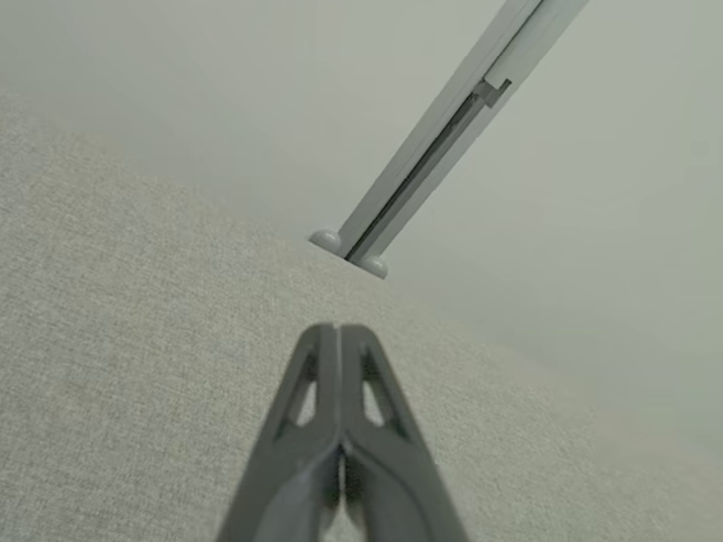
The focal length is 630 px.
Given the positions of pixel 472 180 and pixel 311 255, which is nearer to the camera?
pixel 311 255

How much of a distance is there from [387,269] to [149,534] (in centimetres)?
65.4

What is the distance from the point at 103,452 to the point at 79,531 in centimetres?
3.0

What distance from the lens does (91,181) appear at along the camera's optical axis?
1.102 feet

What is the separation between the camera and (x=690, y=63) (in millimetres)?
707

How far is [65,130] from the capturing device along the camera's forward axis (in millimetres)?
374

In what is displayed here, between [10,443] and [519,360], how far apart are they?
1.285ft

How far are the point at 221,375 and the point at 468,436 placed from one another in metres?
0.148

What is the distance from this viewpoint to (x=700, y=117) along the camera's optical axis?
0.743m

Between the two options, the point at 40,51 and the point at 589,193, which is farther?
the point at 589,193

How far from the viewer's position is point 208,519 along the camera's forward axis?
0.207 meters

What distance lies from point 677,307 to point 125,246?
82.1 centimetres

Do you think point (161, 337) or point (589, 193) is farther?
point (589, 193)

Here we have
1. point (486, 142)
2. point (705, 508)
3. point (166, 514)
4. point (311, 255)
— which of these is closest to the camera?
point (166, 514)

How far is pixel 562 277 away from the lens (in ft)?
2.809

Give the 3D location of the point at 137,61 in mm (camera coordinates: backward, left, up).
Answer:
(-670, 238, 222)

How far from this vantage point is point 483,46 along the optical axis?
2.252 feet

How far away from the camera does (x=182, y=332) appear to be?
10.79 inches

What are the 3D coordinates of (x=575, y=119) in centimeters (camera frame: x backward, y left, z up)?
(-73.6, -24.8, 17.5)

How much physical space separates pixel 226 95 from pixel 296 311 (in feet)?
1.398

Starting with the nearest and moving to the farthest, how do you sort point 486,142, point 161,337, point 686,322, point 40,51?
point 161,337
point 40,51
point 486,142
point 686,322

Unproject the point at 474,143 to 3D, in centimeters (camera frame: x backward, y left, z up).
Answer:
(-74.7, -13.3, 14.9)

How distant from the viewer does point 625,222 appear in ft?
2.671
